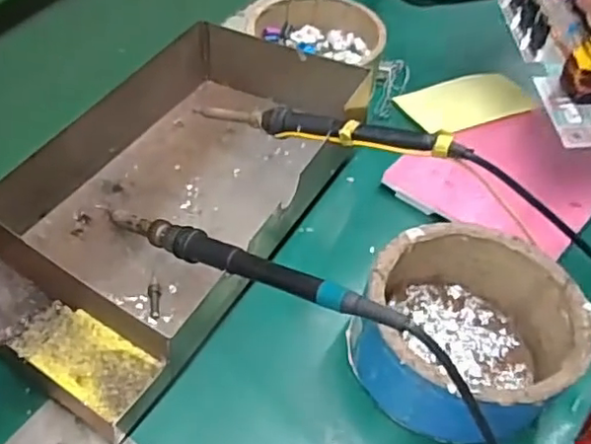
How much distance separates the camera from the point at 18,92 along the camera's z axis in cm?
57.0

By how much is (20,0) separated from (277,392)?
0.521 m

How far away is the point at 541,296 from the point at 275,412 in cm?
18.0

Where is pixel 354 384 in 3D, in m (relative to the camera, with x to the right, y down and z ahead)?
(0.035, 0.105, 0.394)

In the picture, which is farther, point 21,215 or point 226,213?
point 226,213

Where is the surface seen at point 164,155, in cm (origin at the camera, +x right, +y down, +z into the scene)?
(-11.2, -5.5, 50.3)

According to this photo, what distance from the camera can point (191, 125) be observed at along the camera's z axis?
53.0cm

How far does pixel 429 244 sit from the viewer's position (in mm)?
413

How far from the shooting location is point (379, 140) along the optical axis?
17.35 inches

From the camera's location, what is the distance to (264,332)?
0.406 meters

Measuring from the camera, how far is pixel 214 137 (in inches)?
20.50

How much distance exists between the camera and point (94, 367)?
345 mm

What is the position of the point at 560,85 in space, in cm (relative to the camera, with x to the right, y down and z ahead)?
(18.8, -9.7, 49.9)

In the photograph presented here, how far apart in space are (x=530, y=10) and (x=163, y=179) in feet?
0.995

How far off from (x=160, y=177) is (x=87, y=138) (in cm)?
6.7

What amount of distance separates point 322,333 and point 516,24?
299mm

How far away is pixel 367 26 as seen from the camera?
23.48 inches

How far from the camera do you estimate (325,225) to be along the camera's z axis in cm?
48.5

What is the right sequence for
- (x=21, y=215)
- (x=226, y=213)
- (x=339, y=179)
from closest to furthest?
(x=21, y=215) → (x=226, y=213) → (x=339, y=179)

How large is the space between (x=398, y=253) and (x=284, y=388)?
4.36 inches

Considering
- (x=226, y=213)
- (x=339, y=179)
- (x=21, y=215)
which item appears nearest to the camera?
(x=21, y=215)
